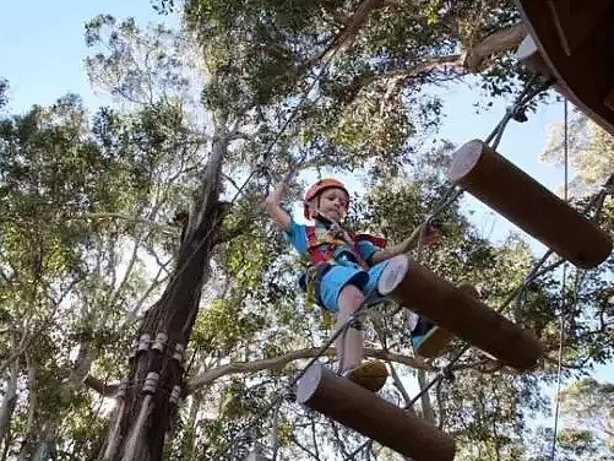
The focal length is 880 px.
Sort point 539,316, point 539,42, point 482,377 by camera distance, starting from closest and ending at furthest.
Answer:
point 539,42 < point 539,316 < point 482,377

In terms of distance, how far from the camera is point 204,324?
738cm

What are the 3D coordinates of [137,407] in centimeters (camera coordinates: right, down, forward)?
(-93, 98, 484)

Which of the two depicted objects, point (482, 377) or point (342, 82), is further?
point (482, 377)

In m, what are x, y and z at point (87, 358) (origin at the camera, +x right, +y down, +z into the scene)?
(-1.67, 0.98, 6.68)

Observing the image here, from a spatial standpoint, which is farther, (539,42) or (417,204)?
(417,204)

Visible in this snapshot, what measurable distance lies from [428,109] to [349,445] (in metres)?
3.04

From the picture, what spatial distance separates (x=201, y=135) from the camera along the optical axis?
852 centimetres

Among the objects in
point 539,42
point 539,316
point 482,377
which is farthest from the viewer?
point 482,377

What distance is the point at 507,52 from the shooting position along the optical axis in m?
6.03

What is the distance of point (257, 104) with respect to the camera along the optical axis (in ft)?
23.7

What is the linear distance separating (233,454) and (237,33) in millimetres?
4134

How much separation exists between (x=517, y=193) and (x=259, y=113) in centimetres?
540

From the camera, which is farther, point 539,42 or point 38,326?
point 38,326

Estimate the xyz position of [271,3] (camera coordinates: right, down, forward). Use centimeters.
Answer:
(-26, -169, 655)

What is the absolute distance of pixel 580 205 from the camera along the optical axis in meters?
6.13

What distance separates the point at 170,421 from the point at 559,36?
371 centimetres

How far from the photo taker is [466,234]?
7.53 meters

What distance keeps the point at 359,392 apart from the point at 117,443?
110 inches

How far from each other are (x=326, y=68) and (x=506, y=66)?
4.99ft

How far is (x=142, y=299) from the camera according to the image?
7903 mm

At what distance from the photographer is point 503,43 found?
589 centimetres

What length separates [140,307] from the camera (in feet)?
26.0
